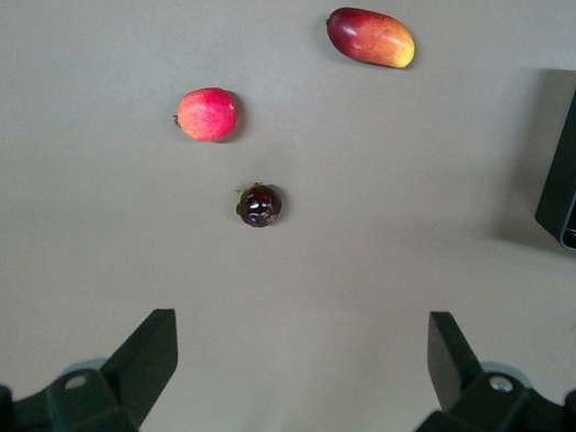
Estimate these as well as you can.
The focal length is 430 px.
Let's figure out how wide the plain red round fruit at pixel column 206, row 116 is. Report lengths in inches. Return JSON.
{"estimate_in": 3.1}

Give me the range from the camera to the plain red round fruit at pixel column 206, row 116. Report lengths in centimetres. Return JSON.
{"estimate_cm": 56.2}

